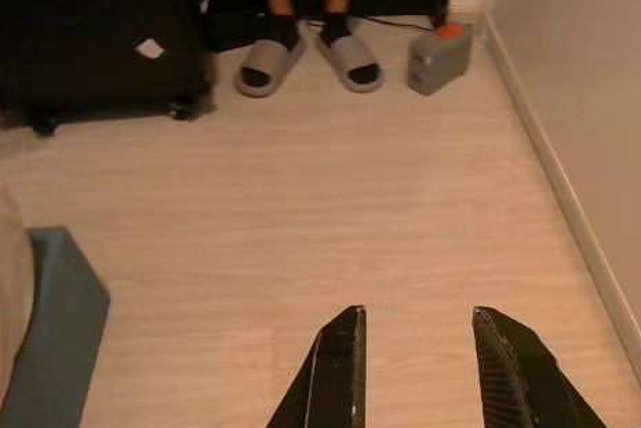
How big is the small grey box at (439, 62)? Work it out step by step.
True span ≈ 14.3 cm
Edges: (437, 88), (443, 27)
Span in pixels = √((443 − 437)² + (88 − 27)²) = 61 px
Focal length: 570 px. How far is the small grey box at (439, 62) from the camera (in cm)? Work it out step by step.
Distance = focal length × true span ÷ span in pixels = 570 × 14.3 ÷ 61 = 133.6 cm
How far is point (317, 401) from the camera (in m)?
0.080
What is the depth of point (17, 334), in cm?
68.6
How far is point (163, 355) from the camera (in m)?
0.930
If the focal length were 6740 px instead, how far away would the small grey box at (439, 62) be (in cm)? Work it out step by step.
Distance = focal length × true span ÷ span in pixels = 6740 × 14.3 ÷ 61 = 1580.0 cm
